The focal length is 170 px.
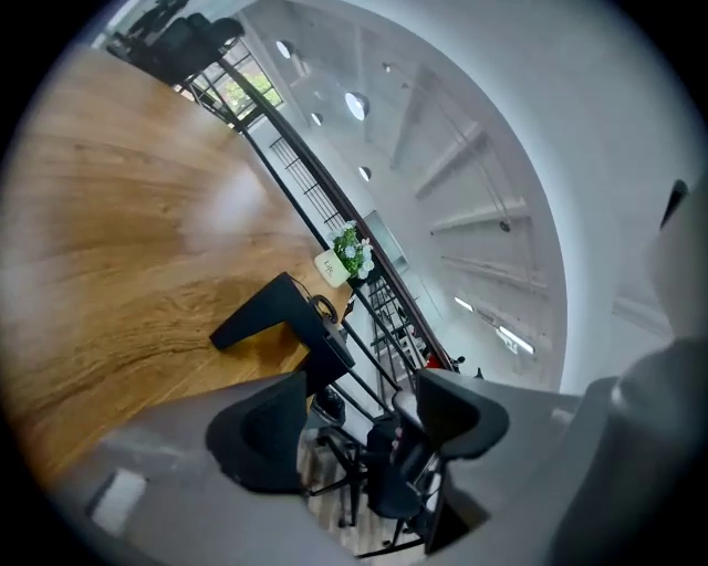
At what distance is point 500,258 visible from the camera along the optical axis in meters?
3.001

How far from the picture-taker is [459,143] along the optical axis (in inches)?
83.21

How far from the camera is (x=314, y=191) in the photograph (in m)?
5.063

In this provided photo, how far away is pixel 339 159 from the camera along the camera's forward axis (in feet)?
15.866

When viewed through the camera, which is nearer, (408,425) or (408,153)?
(408,425)

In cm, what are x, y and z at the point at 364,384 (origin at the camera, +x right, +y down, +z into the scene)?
(5.2, 72.4, 112.0)

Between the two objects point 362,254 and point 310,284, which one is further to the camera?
point 362,254

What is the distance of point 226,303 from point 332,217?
5623 mm

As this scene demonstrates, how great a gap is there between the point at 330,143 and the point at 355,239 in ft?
20.800

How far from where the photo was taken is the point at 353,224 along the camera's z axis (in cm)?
50.8

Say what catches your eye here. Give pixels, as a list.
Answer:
- chair (393,485)

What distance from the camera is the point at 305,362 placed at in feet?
0.486

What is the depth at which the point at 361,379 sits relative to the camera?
3.641ft

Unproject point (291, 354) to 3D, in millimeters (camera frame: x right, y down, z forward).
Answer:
(-99, 103, 231)

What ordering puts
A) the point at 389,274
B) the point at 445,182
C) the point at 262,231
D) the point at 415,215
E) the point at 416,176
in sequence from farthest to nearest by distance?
the point at 415,215 → the point at 416,176 → the point at 445,182 → the point at 389,274 → the point at 262,231

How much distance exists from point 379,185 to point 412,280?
3438 mm

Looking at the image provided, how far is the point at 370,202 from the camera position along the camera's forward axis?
5279 mm

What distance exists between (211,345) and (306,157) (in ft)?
3.026
